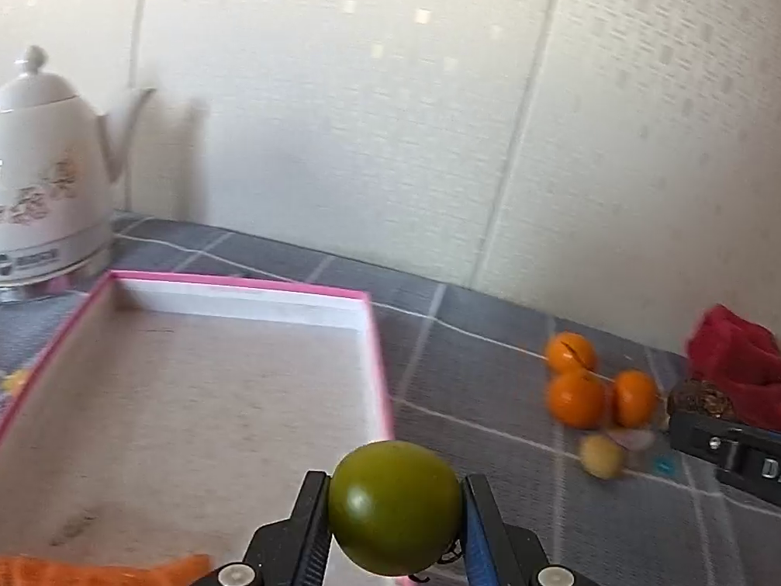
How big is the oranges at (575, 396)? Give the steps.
Real size ≈ 3.9 cm
Edges: (575, 369), (577, 429)
Apparent size = √((577 - 575)² + (429 - 369)²) = 60 px
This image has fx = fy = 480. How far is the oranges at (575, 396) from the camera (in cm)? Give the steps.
Distance = focal length · real size / apparent size = 480 · 3.9 / 60 = 31.2 cm
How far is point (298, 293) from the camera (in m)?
0.32
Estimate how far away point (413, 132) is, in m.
0.38
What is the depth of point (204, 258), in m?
0.39
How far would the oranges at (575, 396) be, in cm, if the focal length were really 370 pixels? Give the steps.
Distance = focal length · real size / apparent size = 370 · 3.9 / 60 = 24.1 cm
